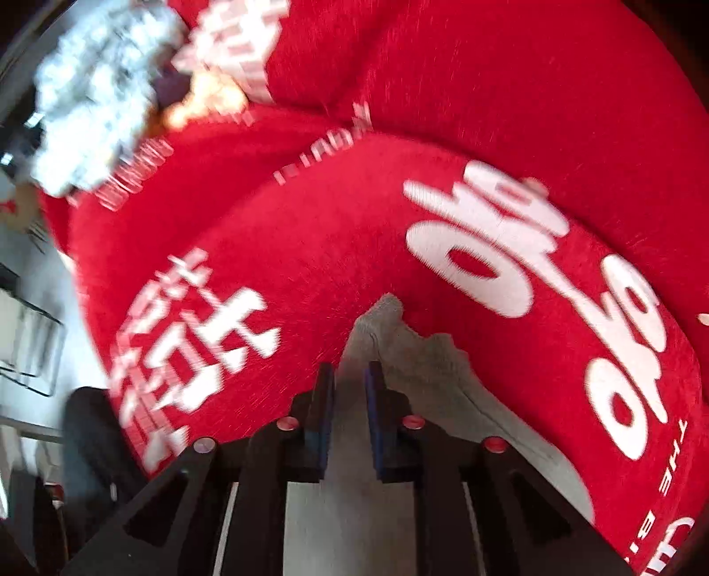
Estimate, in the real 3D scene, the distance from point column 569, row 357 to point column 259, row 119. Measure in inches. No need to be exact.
About 21 in
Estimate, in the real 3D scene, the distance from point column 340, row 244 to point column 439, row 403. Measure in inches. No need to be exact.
About 6 in
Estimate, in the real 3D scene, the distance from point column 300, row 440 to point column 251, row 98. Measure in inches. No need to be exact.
About 23 in
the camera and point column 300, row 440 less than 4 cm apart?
Nope
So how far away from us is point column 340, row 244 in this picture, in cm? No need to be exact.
About 23 cm
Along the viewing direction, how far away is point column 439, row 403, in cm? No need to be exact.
About 14 cm
